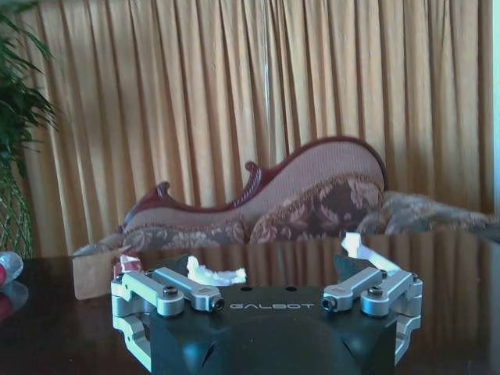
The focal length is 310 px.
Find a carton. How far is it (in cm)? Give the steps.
Location: (98, 274)
Opposite edges: (93, 254), (101, 295)
Span in pixels = √((101 − 93)² + (295 − 254)²) = 42 px
True span ≈ 7.0 cm
Depth = focal length × true span / span in pixels = 310 × 7.0 / 42 = 51.7 cm
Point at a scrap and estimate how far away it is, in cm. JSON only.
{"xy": [214, 274], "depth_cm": 49.3}
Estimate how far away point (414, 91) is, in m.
2.32
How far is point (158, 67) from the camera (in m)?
2.37
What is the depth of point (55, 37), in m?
2.38
